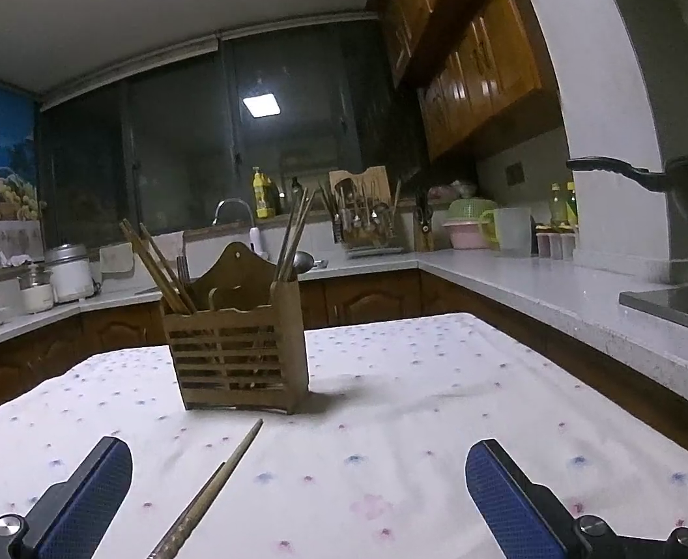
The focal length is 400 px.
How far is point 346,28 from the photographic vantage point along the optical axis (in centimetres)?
206.9

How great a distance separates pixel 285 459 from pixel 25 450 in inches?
11.89

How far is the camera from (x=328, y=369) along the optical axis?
527 millimetres

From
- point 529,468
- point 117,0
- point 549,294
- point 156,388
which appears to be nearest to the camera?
point 529,468

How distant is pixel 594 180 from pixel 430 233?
3.476 ft

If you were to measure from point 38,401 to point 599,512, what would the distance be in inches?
26.96

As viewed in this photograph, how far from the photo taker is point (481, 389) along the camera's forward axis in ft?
1.29

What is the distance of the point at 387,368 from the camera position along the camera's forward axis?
50.2cm

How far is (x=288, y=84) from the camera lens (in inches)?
83.22

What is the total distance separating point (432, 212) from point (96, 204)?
6.418ft

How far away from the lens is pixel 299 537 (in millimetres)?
208

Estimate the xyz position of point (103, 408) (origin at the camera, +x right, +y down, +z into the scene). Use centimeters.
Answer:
(-31.1, 16.3, 43.4)

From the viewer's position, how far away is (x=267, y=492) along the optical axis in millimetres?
260

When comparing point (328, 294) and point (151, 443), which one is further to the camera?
point (328, 294)

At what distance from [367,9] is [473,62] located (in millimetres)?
1203

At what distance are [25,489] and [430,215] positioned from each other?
69.71 inches

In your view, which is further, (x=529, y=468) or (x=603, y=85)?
(x=603, y=85)

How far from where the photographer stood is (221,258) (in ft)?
1.52

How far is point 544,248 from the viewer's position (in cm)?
112.1

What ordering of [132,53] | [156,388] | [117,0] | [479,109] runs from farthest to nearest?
[132,53], [117,0], [479,109], [156,388]

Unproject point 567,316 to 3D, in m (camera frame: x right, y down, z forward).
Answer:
(0.293, 0.040, 0.466)

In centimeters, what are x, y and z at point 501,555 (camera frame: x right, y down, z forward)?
(9.2, 14.6, 17.0)
